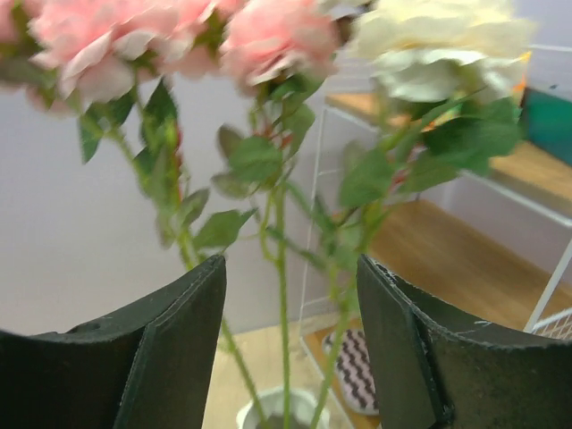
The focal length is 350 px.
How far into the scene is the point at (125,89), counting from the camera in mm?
180
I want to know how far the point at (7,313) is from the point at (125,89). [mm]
471
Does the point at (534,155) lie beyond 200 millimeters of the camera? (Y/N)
Y
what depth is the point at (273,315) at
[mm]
636
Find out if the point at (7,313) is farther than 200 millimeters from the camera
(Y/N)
Y
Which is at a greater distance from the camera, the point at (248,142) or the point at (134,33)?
point at (248,142)
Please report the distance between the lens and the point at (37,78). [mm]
208
